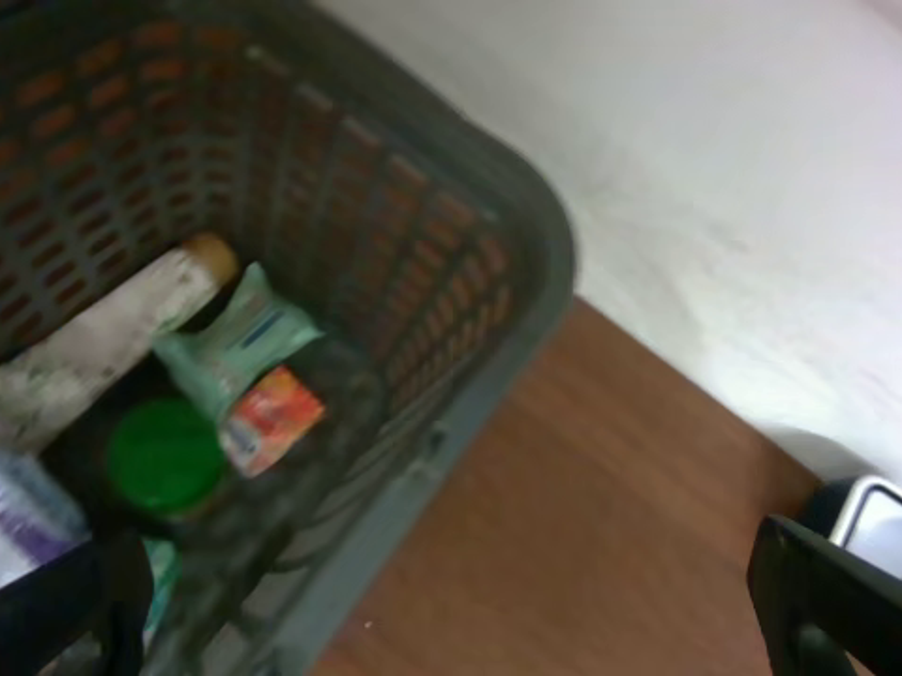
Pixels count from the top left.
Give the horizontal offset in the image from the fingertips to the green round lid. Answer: 176 millimetres left.
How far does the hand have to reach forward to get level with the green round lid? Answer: 228 millimetres.
